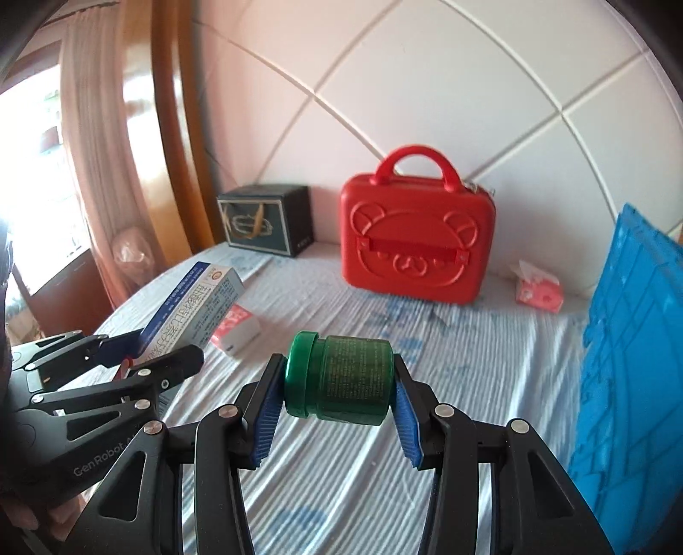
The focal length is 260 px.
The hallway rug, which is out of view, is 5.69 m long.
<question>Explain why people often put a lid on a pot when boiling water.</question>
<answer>A lid traps heat, so the water boils sooner.</answer>
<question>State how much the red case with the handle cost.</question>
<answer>Can't tell from the photo.</answer>
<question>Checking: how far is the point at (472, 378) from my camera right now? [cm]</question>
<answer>36.2</answer>
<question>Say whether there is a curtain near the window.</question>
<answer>Yes, a curtain hangs beside the window.</answer>
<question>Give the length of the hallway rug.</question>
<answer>5.69 m</answer>
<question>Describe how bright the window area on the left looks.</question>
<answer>It is overexposed, washed out to almost pure white.</answer>
